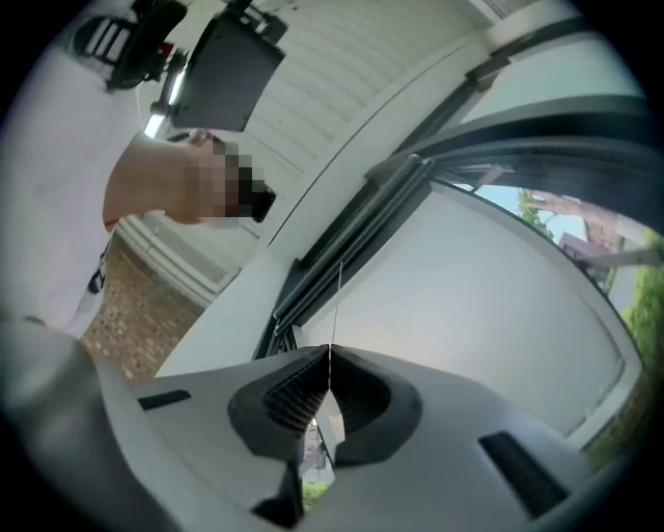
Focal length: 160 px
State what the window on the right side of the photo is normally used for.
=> It lets in daylight and gives a view of the outside.
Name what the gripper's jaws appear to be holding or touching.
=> a thin cord or string
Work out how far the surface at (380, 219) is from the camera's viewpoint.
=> About 494 mm
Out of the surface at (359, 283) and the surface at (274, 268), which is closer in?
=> The surface at (359, 283)
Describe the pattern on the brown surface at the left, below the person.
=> a brick-like pattern of small blocks
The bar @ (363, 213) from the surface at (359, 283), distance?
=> About 247 mm
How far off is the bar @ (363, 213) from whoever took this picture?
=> About 515 mm
